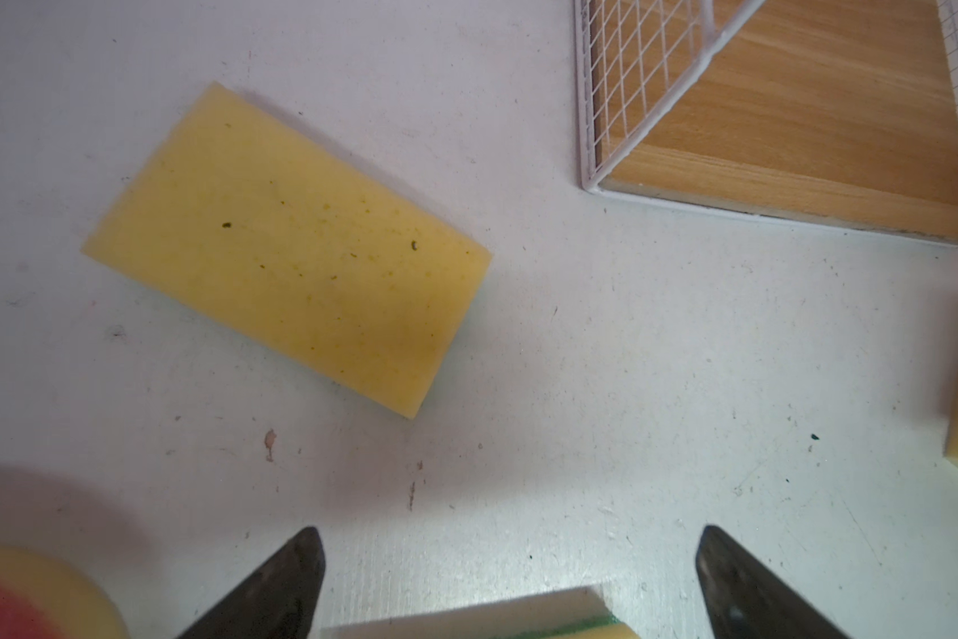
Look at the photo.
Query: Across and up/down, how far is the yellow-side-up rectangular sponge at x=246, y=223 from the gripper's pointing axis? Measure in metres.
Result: left 0.090, up 0.061
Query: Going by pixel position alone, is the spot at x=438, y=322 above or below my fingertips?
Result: above
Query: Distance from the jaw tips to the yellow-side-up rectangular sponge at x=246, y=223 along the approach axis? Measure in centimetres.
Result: 7.1
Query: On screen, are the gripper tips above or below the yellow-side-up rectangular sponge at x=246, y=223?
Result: below
